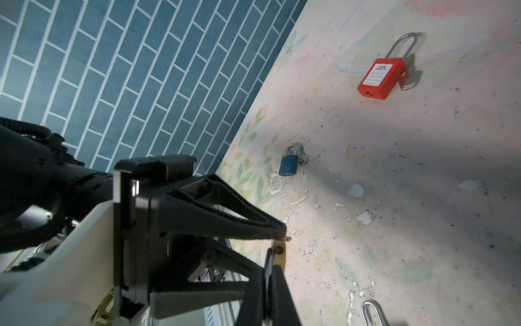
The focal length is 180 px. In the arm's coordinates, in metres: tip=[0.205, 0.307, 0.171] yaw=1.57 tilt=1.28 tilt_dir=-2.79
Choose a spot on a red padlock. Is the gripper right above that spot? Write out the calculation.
Red padlock: at (388, 69)
Going straight down, the gripper lands at: (388, 294)
Gap right in the picture ≈ 0.100 m
Gap up in the picture ≈ 0.230 m
Picture right, in the arm's axes = (cos(yaw), sin(yaw)) = (cos(1.57), sin(1.57)) = (0.001, 1.000)
Picture up, in the arm's axes = (-sin(yaw), cos(yaw)) = (-1.000, 0.001)
Move = gap right × picture right + gap up × picture up = 0.100 × (0.001, 1.000) + 0.230 × (-1.000, 0.001) = (-0.230, 0.100) m
New position = tip + move = (0.205, 0.307) + (-0.230, 0.100) = (-0.025, 0.407) m
Distance to move = √((-0.230)² + 0.100²) = 0.251 m
Lined up (within 0.02 m)? 0.251 ≥ 0.02, so no
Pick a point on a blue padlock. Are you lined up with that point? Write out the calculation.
Blue padlock: at (295, 159)
Going straight down, the gripper lands at: (388, 294)
Gap right in the picture ≈ -0.076 m
Gap up in the picture ≈ 0.204 m
Picture right, in the arm's axes = (cos(yaw), sin(yaw)) = (cos(1.57), sin(1.57)) = (0.001, 1.000)
Picture up, in the arm's axes = (-sin(yaw), cos(yaw)) = (-1.000, 0.001)
Move = gap right × picture right + gap up × picture up = -0.076 × (0.001, 1.000) + 0.204 × (-1.000, 0.001) = (-0.204, -0.076) m
New position = tip + move = (0.205, 0.307) + (-0.204, -0.076) = (0.001, 0.231) m
Distance to move = √((-0.204)² + (-0.076)²) = 0.218 m
Lined up (within 0.02 m)? 0.218 ≥ 0.02, so no
